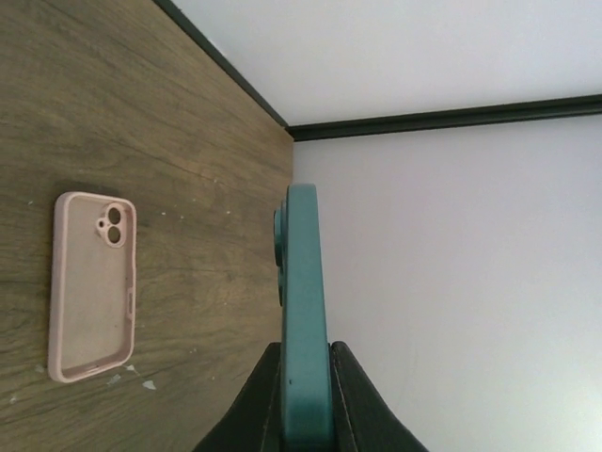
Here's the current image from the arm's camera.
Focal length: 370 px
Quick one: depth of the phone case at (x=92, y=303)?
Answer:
0.315 metres
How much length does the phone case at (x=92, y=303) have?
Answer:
0.154 metres
